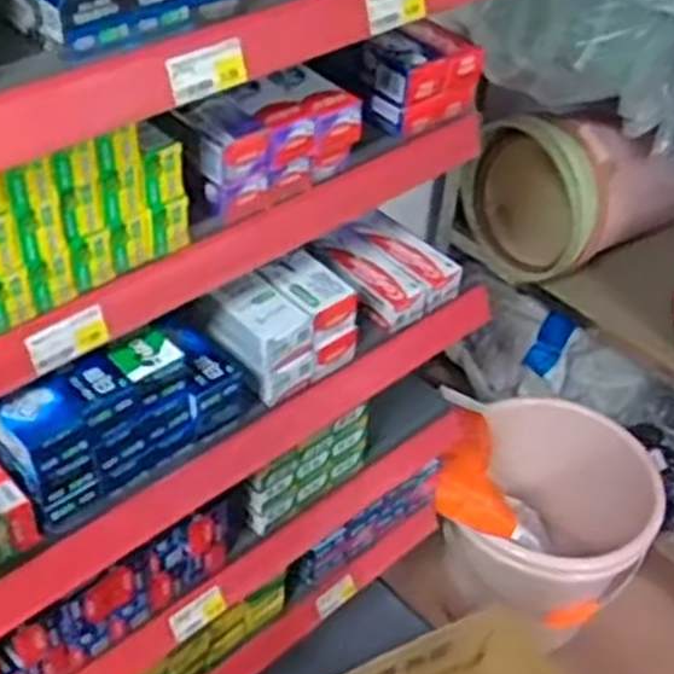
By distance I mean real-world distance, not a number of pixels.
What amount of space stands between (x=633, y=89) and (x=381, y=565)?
73.8 centimetres

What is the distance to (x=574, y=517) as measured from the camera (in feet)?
5.492

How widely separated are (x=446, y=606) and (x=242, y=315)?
1052 millimetres

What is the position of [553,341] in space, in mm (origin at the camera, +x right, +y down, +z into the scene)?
(398, 8, 1768)

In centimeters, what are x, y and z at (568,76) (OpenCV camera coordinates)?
(32.8, -36.8, 137.5)

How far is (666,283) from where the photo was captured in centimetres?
160.7

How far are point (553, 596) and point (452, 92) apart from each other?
0.914 metres

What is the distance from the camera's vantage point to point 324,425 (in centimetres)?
96.6

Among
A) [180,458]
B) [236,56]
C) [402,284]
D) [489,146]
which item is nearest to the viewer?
[236,56]

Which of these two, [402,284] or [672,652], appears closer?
[402,284]

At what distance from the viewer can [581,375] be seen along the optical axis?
1.891m

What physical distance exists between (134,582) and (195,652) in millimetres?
195

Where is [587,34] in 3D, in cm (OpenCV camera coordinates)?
(33.4, -40.2, 129.4)

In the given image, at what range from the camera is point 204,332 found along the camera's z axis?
35.31 inches

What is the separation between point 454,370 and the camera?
185.8 centimetres

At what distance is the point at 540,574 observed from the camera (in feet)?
4.747

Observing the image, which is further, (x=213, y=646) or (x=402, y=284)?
(x=213, y=646)

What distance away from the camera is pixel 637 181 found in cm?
147.7

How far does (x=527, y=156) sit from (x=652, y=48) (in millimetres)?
294

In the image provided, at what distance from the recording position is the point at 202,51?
0.661 metres

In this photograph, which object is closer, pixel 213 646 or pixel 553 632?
pixel 213 646

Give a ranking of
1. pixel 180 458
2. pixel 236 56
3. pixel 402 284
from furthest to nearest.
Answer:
pixel 402 284 > pixel 180 458 > pixel 236 56

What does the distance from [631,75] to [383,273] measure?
22.13 inches
